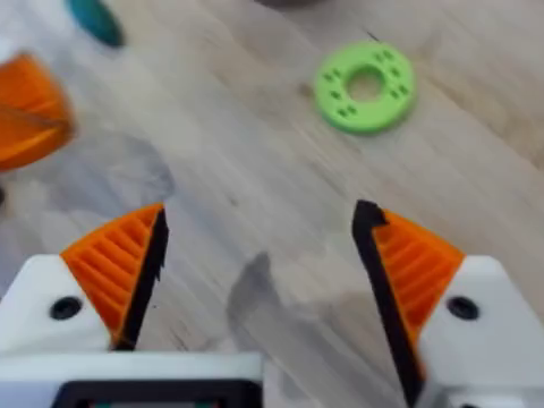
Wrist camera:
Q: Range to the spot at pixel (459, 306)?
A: ~12.9 centimetres.
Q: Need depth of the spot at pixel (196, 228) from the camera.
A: ~39.8 centimetres.
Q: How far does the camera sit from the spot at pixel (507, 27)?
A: ~39.7 centimetres.
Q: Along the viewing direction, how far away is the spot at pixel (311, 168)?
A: ~39.4 centimetres.
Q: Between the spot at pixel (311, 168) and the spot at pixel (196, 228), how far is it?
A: ~12.4 centimetres.
